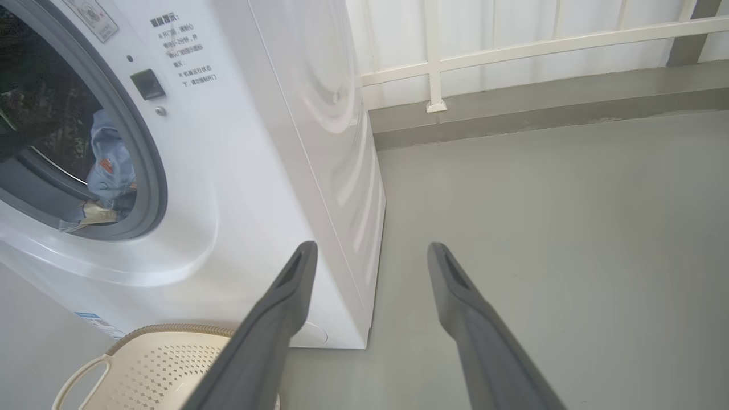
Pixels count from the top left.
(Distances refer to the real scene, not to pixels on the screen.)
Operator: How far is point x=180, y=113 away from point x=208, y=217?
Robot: 11.8 centimeters
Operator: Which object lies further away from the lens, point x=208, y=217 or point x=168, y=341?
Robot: point x=168, y=341
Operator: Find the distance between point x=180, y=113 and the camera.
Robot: 25.0 centimeters
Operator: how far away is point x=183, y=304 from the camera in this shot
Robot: 45.0 centimeters
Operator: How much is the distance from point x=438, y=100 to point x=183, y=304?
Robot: 107.5 centimeters
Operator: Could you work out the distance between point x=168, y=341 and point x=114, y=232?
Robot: 22.2 centimeters
